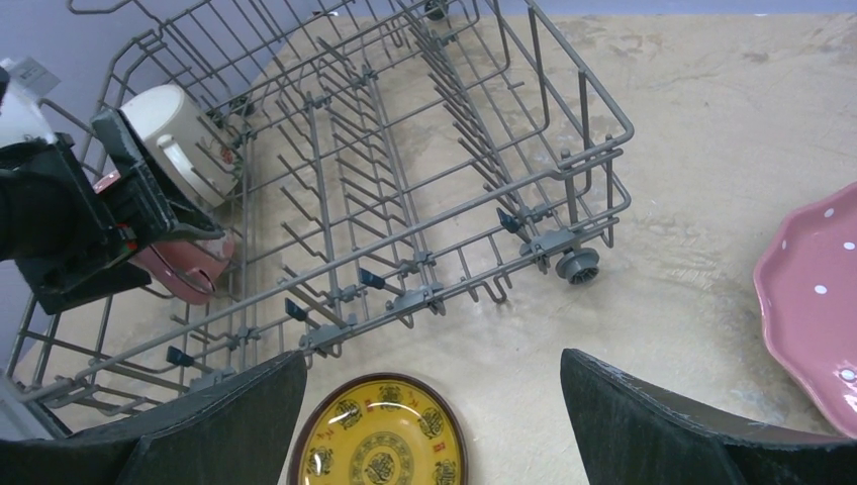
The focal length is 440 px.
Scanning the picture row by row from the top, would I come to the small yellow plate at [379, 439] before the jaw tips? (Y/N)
N
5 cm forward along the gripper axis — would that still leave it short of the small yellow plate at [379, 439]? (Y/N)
Y
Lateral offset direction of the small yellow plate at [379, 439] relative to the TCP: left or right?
left
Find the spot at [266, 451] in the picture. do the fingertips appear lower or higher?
higher
